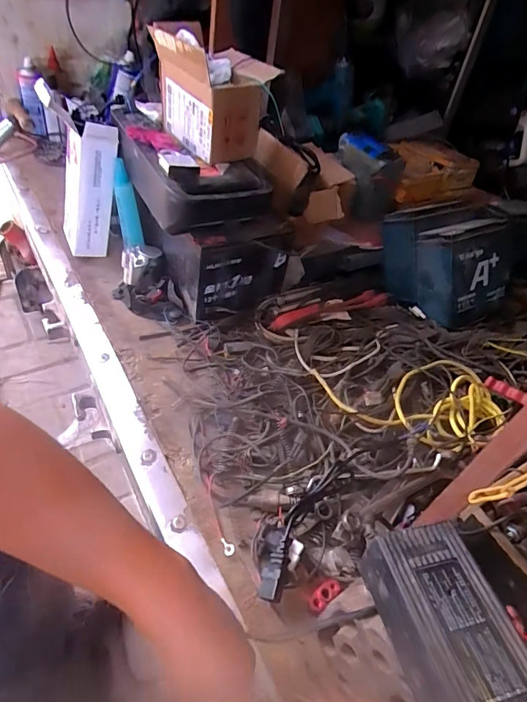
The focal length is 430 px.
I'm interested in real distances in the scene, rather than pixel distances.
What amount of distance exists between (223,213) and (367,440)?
1.241 feet

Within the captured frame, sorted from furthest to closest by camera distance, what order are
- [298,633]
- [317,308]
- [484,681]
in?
1. [317,308]
2. [298,633]
3. [484,681]

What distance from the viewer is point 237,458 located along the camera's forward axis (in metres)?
0.576

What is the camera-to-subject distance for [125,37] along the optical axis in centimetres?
104.7

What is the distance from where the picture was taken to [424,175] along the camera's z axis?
865 millimetres

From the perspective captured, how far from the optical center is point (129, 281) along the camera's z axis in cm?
76.8

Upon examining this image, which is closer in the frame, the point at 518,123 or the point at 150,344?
the point at 150,344

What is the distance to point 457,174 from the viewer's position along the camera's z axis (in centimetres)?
89.7

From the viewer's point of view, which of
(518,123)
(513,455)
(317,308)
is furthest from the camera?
(518,123)

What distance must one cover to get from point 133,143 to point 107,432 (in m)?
0.448

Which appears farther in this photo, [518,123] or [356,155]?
[518,123]

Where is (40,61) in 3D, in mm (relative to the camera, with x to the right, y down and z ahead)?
(-620, -805, 1186)

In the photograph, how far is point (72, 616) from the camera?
2.001 feet

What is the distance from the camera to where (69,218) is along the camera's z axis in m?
0.860

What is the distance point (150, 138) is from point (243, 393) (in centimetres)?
41.9

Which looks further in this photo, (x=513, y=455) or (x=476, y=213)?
(x=476, y=213)

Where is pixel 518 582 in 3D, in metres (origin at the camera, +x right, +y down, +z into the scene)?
(0.266, 0.242, 0.445)

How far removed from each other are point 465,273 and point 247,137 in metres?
0.439

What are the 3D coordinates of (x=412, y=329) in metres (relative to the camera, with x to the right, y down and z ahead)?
(0.269, -0.039, 0.770)

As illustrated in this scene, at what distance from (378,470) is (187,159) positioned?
512mm

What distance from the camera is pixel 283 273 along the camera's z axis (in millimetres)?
774

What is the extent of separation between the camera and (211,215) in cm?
59.1

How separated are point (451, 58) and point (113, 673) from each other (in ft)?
4.717
